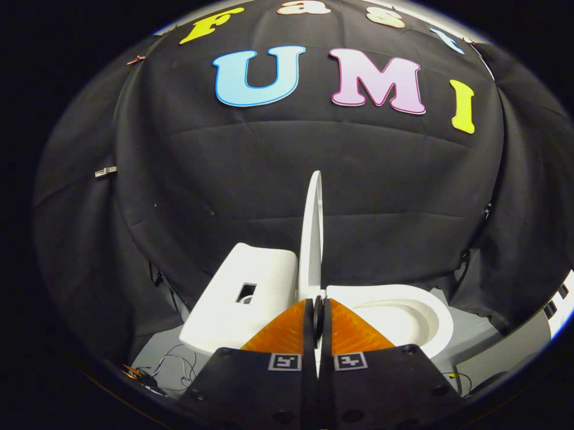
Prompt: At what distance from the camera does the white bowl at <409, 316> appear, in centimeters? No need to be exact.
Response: about 47 cm

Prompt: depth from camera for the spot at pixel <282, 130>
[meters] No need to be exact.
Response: about 0.59 m

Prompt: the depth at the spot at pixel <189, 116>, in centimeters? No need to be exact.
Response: about 56 cm

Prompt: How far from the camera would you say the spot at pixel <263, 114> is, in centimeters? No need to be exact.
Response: about 57 cm

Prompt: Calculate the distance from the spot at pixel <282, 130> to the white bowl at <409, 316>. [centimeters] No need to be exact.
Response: about 82 cm

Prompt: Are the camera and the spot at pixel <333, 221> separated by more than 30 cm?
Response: yes

